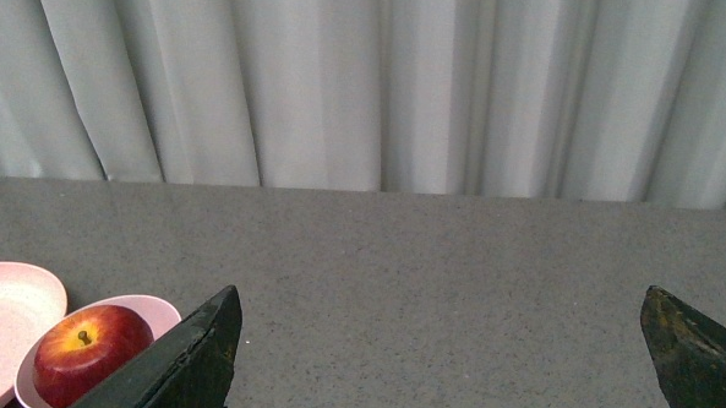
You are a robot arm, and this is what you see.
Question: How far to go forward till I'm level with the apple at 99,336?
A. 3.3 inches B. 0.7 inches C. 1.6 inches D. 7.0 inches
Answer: D

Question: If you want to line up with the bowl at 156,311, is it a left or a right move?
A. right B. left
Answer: B

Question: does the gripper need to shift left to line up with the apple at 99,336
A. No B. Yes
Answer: B

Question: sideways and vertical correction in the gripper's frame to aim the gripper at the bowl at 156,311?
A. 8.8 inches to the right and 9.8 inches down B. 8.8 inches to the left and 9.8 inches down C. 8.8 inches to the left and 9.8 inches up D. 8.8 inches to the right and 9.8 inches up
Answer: B

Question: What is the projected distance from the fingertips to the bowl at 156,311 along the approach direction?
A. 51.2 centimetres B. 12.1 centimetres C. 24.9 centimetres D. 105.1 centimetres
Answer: C

